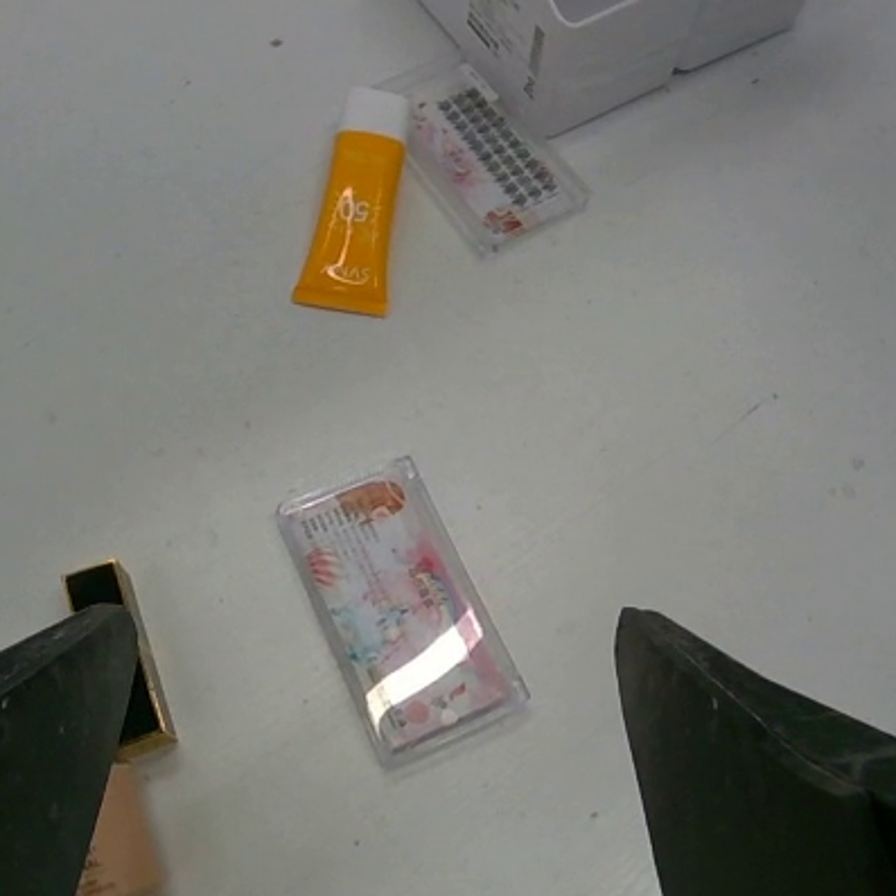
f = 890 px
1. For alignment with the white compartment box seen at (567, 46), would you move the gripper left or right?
The white compartment box seen at (567, 46)? right.
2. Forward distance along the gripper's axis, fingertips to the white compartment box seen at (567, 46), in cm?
Around 36 centimetres to go.
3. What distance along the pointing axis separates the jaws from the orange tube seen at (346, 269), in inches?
Roughly 11 inches ahead of the tips.
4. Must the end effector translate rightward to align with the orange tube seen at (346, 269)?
Nope.
